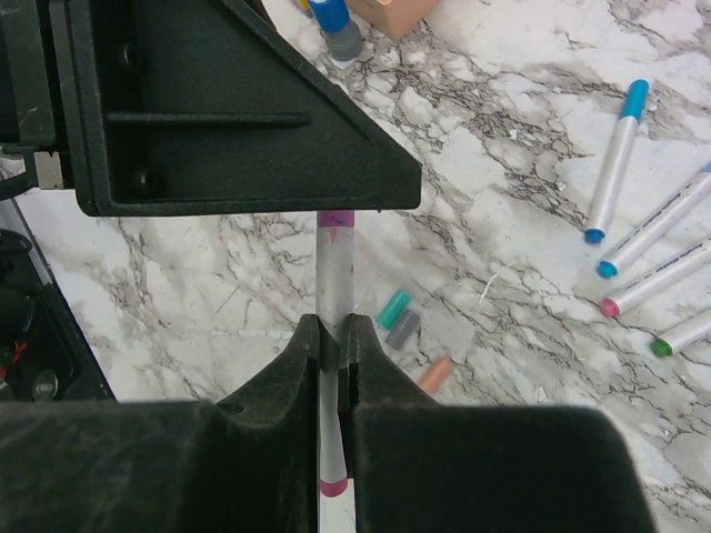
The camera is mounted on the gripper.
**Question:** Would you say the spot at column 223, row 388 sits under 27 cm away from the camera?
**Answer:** no

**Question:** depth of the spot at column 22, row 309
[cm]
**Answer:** 41.6

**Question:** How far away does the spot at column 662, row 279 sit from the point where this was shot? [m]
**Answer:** 0.273

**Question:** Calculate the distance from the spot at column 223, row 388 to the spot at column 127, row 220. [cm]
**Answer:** 20.2

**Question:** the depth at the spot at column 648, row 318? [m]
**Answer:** 0.279

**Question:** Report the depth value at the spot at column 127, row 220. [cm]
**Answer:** 43.2

